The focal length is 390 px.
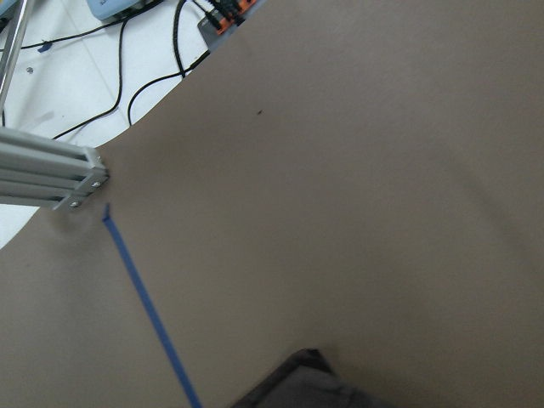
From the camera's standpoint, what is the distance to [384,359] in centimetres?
28.5

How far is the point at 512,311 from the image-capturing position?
25.9cm

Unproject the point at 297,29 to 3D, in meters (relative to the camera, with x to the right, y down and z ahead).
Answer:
(0.021, -0.148, 0.336)

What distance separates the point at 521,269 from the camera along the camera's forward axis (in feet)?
0.853

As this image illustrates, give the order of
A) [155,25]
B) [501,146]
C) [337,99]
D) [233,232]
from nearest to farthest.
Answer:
1. [501,146]
2. [337,99]
3. [233,232]
4. [155,25]

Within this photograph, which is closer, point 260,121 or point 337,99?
point 337,99

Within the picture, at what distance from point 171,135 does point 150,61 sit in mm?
202

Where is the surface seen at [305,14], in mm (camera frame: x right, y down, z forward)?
(28, -160, 334)

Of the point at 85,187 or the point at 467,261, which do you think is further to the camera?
the point at 85,187

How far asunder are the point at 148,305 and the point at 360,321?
0.641 feet

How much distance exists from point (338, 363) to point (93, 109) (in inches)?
18.46

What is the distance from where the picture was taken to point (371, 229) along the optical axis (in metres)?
0.298

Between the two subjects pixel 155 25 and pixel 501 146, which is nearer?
pixel 501 146

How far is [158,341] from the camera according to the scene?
14.12 inches

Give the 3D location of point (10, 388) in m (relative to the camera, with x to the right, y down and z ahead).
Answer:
(-0.284, 0.201, 0.422)

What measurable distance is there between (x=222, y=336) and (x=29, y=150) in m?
0.218

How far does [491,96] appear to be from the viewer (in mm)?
276

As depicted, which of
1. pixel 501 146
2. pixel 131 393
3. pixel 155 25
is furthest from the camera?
pixel 155 25

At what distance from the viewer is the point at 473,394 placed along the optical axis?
0.263 m

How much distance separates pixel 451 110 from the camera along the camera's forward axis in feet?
0.934

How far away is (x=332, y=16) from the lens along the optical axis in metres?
0.325

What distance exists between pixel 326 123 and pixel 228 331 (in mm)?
192

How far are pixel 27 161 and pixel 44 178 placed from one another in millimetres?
32
